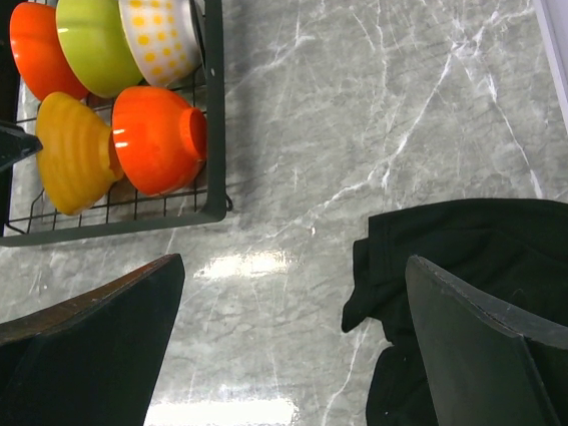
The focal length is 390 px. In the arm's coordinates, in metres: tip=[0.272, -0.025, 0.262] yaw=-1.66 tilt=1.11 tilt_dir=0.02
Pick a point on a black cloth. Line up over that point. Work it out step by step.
Black cloth: at (540, 255)
Going straight down, the gripper lands at: (356, 287)
Gap right in the picture ≈ 0.159 m
Gap up in the picture ≈ 0.026 m
Picture right, in the arm's axes = (cos(yaw), sin(yaw)) = (cos(-1.66), sin(-1.66)) = (-0.089, -0.996)
Picture up, in the arm's axes = (-sin(yaw), cos(yaw)) = (0.996, -0.089)
Move = gap right * picture right + gap up * picture up = 0.159 * (-0.089, -0.996) + 0.026 * (0.996, -0.089) = (0.012, -0.161) m
Target = tip + move = (0.272, -0.025) + (0.012, -0.161) = (0.284, -0.186) m
Distance to move = sqrt(0.012^2 + (-0.161)^2) = 0.161 m
Already lined up (within 0.02 m)? 0.161 >= 0.02, so no
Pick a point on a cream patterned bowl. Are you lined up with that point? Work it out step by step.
Cream patterned bowl: at (154, 11)
Going straight down, the gripper lands at: (356, 287)
Gap right in the picture ≈ -0.175 m
Gap up in the picture ≈ 0.255 m
Picture right, in the arm's axes = (cos(yaw), sin(yaw)) = (cos(-1.66), sin(-1.66)) = (-0.089, -0.996)
Picture up, in the arm's axes = (-sin(yaw), cos(yaw)) = (0.996, -0.089)
Move = gap right * picture right + gap up * picture up = -0.175 * (-0.089, -0.996) + 0.255 * (0.996, -0.089) = (0.270, 0.152) m
Target = tip + move = (0.272, -0.025) + (0.270, 0.152) = (0.542, 0.127) m
Distance to move = sqrt(0.270^2 + 0.152^2) = 0.310 m
Lined up (within 0.02 m)? 0.310 >= 0.02, so no
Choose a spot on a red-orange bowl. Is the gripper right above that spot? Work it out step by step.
Red-orange bowl: at (159, 131)
Going straight down, the gripper lands at: (356, 287)
Gap right in the picture ≈ -0.167 m
Gap up in the picture ≈ 0.138 m
Picture right, in the arm's axes = (cos(yaw), sin(yaw)) = (cos(-1.66), sin(-1.66)) = (-0.089, -0.996)
Picture up, in the arm's axes = (-sin(yaw), cos(yaw)) = (0.996, -0.089)
Move = gap right * picture right + gap up * picture up = -0.167 * (-0.089, -0.996) + 0.138 * (0.996, -0.089) = (0.152, 0.154) m
Target = tip + move = (0.272, -0.025) + (0.152, 0.154) = (0.424, 0.129) m
Distance to move = sqrt(0.152^2 + 0.154^2) = 0.216 m
Lined up (within 0.02 m)? 0.216 >= 0.02, so no
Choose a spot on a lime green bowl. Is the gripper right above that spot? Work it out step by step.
Lime green bowl: at (94, 46)
Going straight down, the gripper lands at: (356, 287)
Gap right in the picture ≈ -0.249 m
Gap up in the picture ≈ 0.238 m
Picture right, in the arm's axes = (cos(yaw), sin(yaw)) = (cos(-1.66), sin(-1.66)) = (-0.089, -0.996)
Picture up, in the arm's axes = (-sin(yaw), cos(yaw)) = (0.996, -0.089)
Move = gap right * picture right + gap up * picture up = -0.249 * (-0.089, -0.996) + 0.238 * (0.996, -0.089) = (0.259, 0.227) m
Target = tip + move = (0.272, -0.025) + (0.259, 0.227) = (0.531, 0.202) m
Distance to move = sqrt(0.259^2 + 0.227^2) = 0.344 m
Lined up (within 0.02 m)? 0.344 >= 0.02, so no
